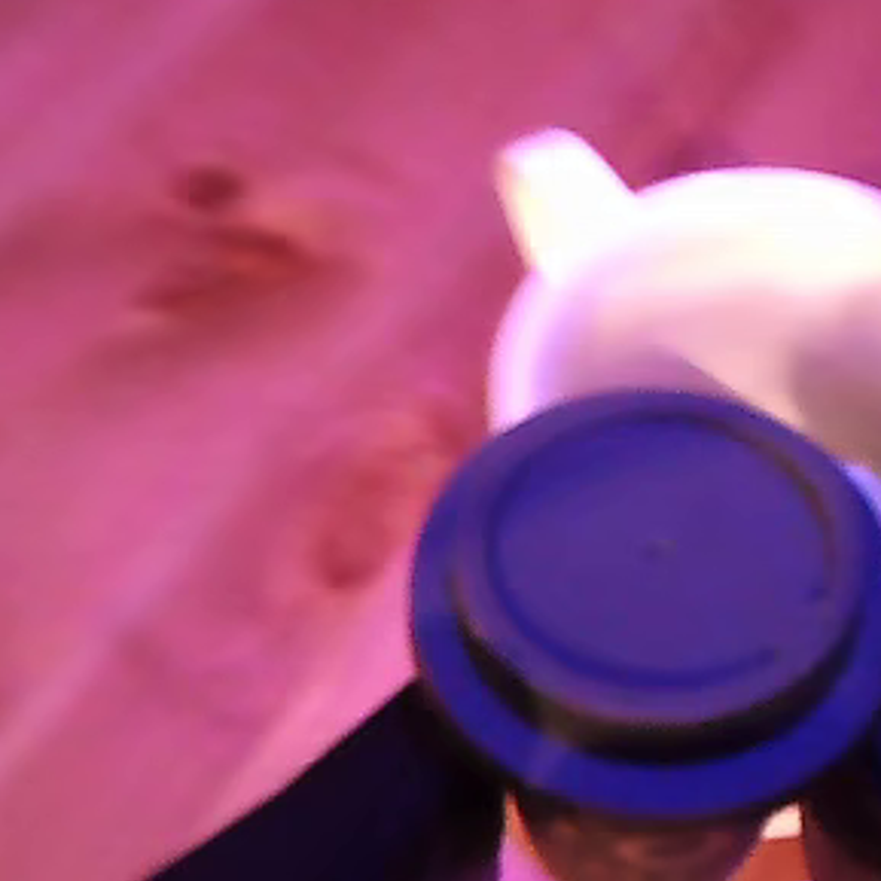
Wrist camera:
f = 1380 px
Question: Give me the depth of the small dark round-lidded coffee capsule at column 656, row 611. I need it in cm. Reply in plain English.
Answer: The z-distance from the camera to the small dark round-lidded coffee capsule at column 656, row 611 is 9 centimetres.

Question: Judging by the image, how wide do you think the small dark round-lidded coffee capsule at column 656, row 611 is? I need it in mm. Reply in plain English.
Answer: For the small dark round-lidded coffee capsule at column 656, row 611, the width is 31 millimetres.

